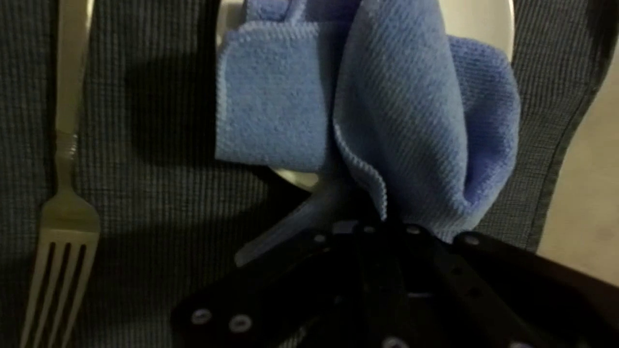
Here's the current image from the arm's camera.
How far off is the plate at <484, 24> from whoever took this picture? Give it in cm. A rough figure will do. about 17 centimeters
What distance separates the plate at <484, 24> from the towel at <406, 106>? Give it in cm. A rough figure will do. about 8 centimeters
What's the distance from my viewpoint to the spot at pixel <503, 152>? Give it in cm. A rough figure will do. about 15 centimeters
